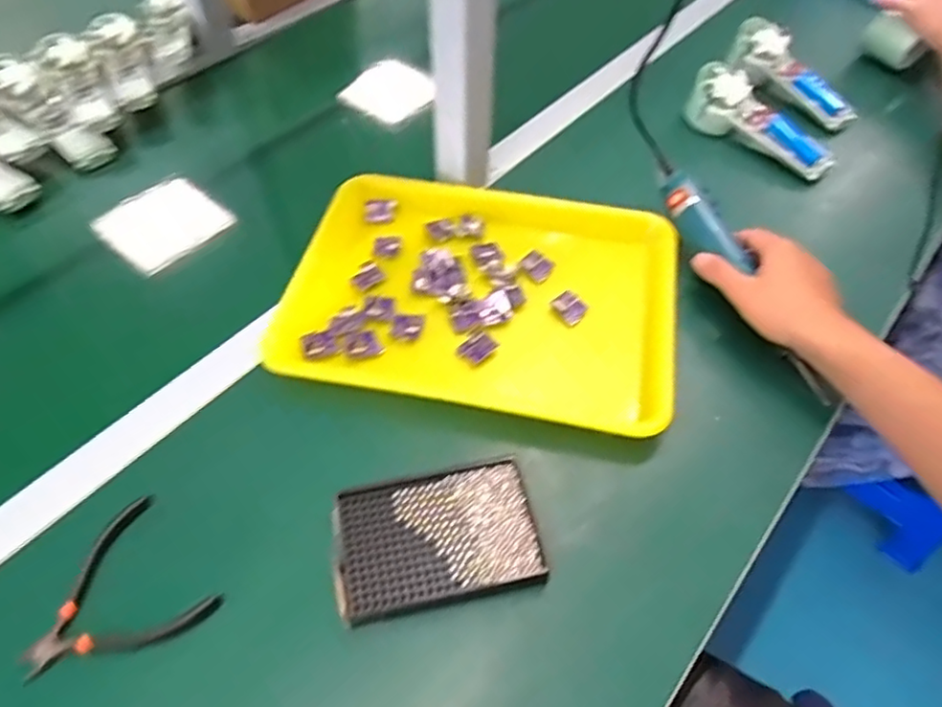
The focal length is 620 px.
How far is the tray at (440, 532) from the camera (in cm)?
43.0
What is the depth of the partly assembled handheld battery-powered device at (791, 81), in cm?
76.3
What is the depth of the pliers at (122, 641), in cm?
41.0
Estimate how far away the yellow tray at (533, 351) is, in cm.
55.4
